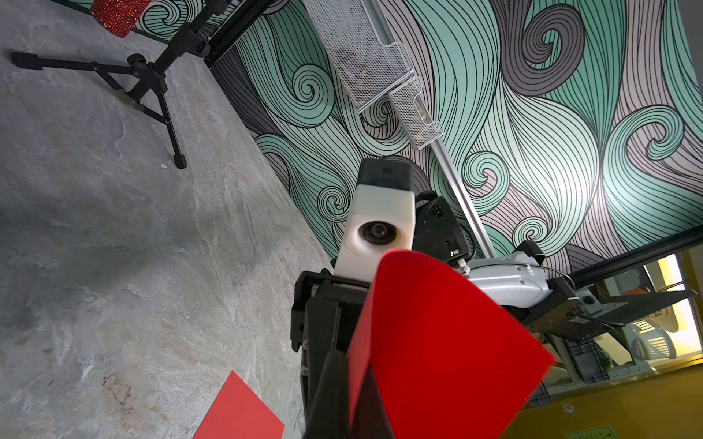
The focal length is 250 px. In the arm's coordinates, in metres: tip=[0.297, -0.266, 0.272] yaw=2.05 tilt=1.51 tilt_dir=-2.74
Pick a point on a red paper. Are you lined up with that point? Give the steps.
Red paper: at (238, 418)
Going straight down, the gripper lands: below the image
Offset right in the image: about 0.137 m
Offset up in the image: about 0.088 m
Image right, in the arm's axes = (cos(yaw), sin(yaw)) = (cos(2.05), sin(2.05)) = (-0.461, 0.887)
Image up, in the arm's axes = (-sin(yaw), cos(yaw)) = (-0.887, -0.461)
Move = offset right * image right + offset up * image up = 0.137 * (-0.461, 0.887) + 0.088 * (-0.887, -0.461) = (-0.141, 0.081) m
Target = tip + move = (0.297, -0.266) + (-0.141, 0.081) = (0.156, -0.185) m
Distance to move = sqrt((-0.141)^2 + 0.081^2) = 0.163 m
Lined up (within 0.02 m)? 0.163 >= 0.02, so no
